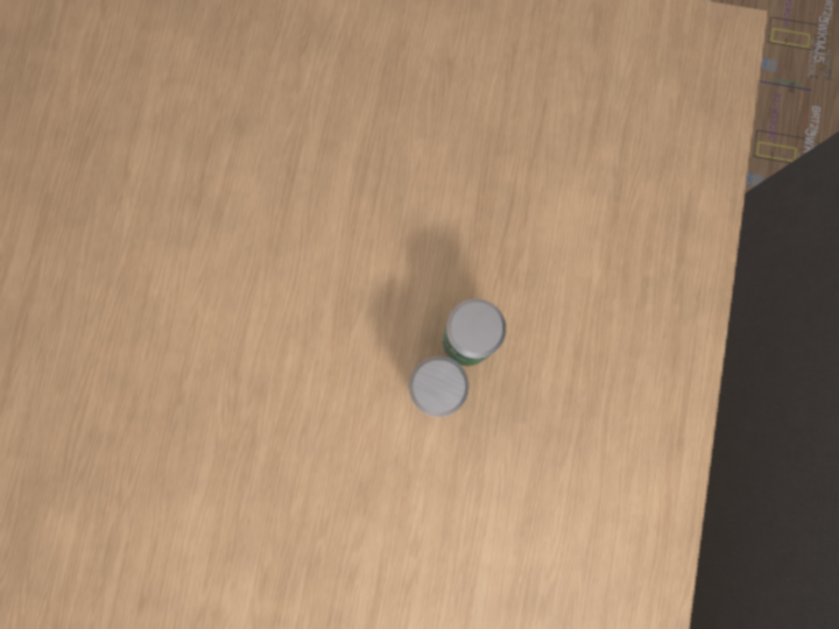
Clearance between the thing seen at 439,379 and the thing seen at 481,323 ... 8 mm
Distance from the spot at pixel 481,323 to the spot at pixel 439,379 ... 61 mm
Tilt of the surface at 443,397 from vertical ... 90°
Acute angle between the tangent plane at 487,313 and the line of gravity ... 89°
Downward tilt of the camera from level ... 83°
